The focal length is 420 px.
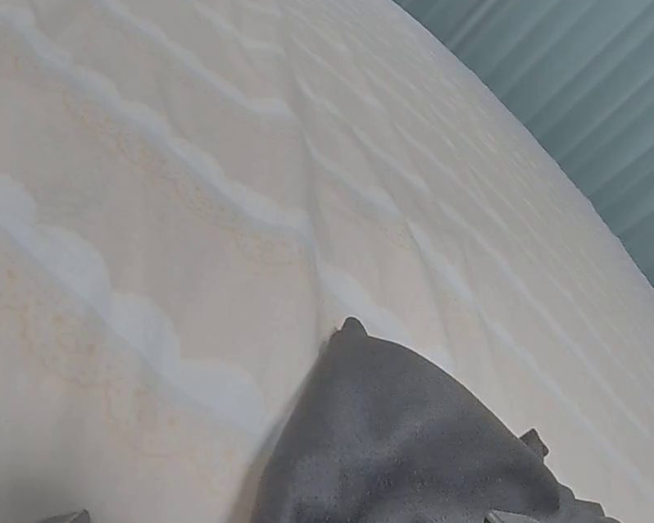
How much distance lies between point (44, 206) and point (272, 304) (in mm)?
78

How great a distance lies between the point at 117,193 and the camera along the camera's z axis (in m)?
0.13

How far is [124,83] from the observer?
164 millimetres

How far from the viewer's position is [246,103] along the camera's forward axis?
213 millimetres

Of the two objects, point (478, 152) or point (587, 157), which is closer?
point (478, 152)

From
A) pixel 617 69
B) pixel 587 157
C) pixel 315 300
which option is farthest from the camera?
pixel 587 157

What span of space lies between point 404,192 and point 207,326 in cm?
18.5

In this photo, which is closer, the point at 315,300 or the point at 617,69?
the point at 315,300

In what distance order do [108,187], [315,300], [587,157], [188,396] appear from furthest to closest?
[587,157] > [315,300] > [108,187] > [188,396]

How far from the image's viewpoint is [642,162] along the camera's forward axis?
135.9 centimetres

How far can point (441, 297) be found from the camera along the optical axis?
22.4cm

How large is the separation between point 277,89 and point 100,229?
16.3cm

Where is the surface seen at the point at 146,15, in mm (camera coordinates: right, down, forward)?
(-97, -140, 210)

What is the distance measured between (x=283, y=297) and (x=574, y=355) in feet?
0.94

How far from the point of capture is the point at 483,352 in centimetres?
22.3

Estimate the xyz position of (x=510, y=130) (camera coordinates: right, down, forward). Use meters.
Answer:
(0.378, -0.274, 0.845)

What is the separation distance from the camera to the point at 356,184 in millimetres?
234

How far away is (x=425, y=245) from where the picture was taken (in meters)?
0.25

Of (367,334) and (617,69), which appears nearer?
(367,334)

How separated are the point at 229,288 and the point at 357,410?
58 millimetres

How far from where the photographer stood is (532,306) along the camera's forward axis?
0.31m

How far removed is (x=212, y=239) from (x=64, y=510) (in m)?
0.10

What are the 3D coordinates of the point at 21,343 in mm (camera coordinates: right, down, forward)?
(-70, 17, 82)
